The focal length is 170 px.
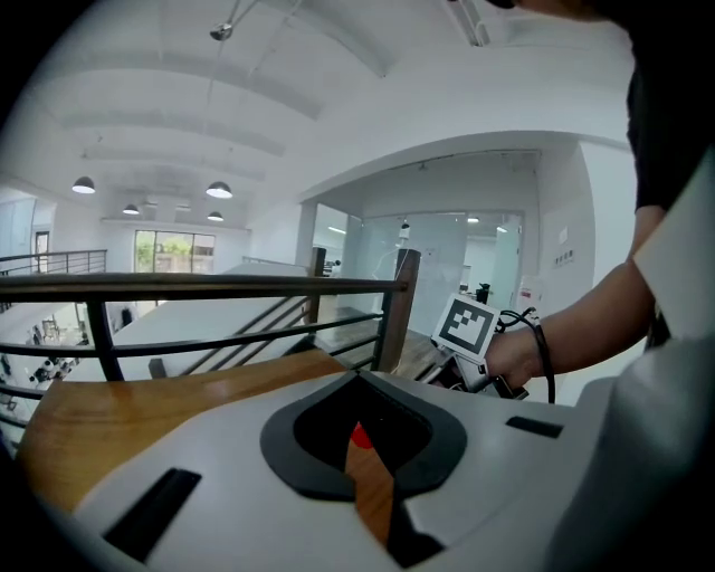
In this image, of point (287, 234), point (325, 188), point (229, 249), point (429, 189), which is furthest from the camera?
point (229, 249)

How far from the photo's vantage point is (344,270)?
13.670 feet

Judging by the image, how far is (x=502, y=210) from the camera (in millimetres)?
2065

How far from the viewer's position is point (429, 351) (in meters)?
2.40

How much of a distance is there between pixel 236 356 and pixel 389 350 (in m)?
1.80

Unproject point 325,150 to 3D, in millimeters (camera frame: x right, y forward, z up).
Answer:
(-436, 1999, 1983)

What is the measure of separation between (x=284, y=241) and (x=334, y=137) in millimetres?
2266

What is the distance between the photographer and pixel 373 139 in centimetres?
141.0

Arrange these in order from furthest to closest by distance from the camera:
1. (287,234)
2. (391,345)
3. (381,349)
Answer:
(287,234) > (391,345) > (381,349)

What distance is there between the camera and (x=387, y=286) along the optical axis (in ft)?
3.67

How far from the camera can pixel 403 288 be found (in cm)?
130.2

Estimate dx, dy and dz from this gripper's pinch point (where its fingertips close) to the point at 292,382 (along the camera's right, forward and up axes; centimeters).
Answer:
(-20.2, 34.9, -23.0)

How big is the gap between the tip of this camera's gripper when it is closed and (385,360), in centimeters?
148.2

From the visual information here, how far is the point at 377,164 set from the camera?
1497 millimetres

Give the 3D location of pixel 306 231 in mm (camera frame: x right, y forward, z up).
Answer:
(-988, 3210, 1146)

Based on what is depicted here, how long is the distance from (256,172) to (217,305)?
4.20 meters

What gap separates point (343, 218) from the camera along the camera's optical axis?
4182 millimetres

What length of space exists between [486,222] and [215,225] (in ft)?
25.75

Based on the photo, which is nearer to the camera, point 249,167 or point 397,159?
point 397,159

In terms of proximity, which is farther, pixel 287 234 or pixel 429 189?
pixel 287 234

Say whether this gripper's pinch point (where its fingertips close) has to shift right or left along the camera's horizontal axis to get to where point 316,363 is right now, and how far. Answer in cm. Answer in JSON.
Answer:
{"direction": "left", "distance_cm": 15.3}

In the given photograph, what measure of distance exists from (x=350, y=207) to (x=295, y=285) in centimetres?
363.4

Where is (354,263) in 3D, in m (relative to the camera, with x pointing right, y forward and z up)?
(-0.043, 4.313, 0.673)

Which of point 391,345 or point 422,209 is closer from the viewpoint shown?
point 391,345

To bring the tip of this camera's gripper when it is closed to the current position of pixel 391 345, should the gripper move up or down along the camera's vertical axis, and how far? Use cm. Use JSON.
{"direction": "down", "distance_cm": 43.7}

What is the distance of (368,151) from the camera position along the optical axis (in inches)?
57.82

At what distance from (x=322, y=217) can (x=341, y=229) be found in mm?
602
